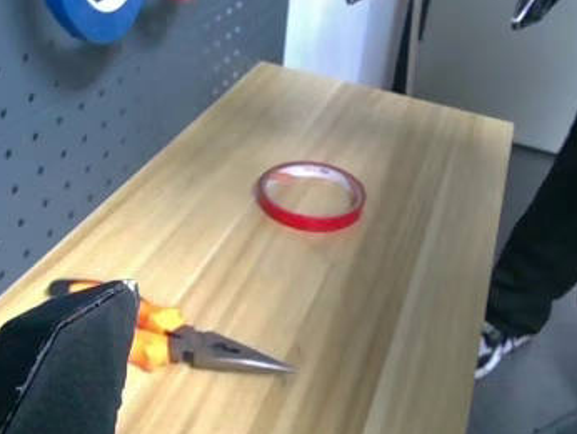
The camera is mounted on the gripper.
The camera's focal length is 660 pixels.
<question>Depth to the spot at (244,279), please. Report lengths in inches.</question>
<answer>16.9</answer>
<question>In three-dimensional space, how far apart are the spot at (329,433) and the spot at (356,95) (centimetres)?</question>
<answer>42.0</answer>
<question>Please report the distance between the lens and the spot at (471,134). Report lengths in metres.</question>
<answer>0.646</answer>
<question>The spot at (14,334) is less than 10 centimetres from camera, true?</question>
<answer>yes</answer>
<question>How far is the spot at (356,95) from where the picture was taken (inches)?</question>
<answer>26.8</answer>
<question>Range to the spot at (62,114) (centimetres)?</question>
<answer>41.8</answer>
